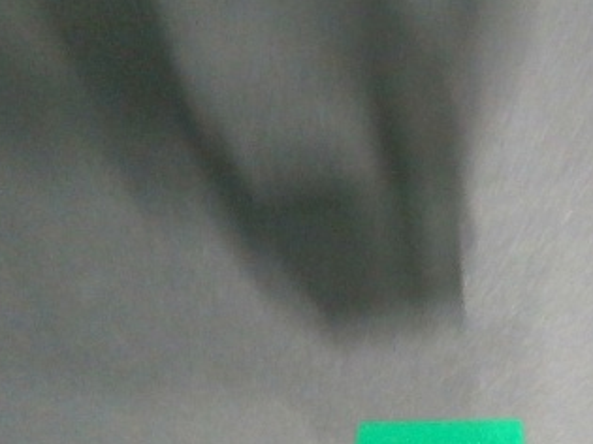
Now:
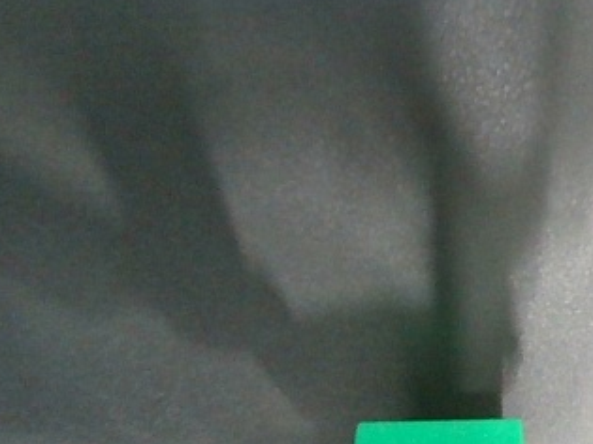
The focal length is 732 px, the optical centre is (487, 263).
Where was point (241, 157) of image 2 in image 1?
out of view
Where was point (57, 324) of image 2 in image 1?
out of view
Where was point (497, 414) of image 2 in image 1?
out of view
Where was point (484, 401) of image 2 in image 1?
out of view
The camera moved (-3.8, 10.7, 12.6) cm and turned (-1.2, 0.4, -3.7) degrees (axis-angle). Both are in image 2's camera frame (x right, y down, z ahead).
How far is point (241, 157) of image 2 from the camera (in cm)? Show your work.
Match in image 1: out of view, so can't triangulate
Depth by eye ≈ 12.4 cm
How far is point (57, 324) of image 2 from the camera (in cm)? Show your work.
Match in image 1: out of view, so can't triangulate
Depth by eye ≈ 14.4 cm
